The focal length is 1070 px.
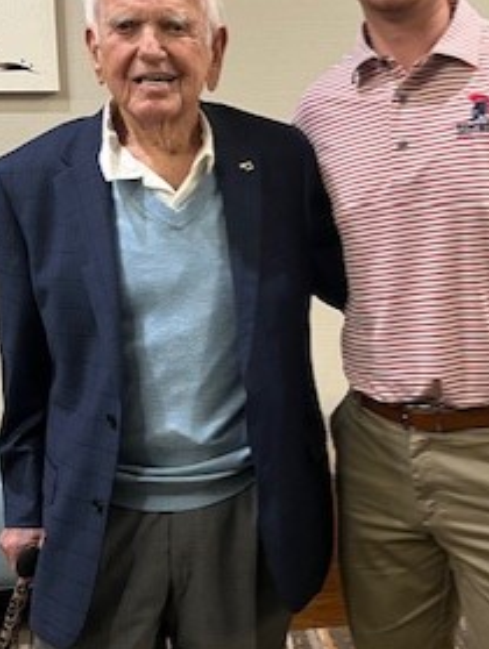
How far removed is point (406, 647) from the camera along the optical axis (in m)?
1.62

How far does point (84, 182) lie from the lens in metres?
1.44

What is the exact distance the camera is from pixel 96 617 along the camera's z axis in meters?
1.53

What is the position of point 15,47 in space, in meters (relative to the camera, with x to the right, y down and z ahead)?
(-0.63, -0.76, 2.94)

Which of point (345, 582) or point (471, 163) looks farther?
point (345, 582)

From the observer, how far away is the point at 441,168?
4.62ft

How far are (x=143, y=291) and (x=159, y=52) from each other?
0.31 metres

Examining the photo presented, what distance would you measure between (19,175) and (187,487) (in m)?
0.49

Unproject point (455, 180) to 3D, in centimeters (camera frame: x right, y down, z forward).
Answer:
(28, -19, 140)

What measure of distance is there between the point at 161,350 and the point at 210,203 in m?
0.21

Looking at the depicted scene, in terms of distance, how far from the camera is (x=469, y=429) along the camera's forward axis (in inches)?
57.7

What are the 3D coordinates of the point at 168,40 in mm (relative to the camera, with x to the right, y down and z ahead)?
(-98, -370, 1387)

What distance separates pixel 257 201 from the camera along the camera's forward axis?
1.45 m

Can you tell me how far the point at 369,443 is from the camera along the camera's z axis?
1.57 m

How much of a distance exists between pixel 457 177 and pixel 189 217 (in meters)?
0.36

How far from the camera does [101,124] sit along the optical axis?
1.48 meters

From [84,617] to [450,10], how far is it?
38.9 inches

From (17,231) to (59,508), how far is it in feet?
1.27

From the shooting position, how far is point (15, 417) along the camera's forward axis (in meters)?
1.59
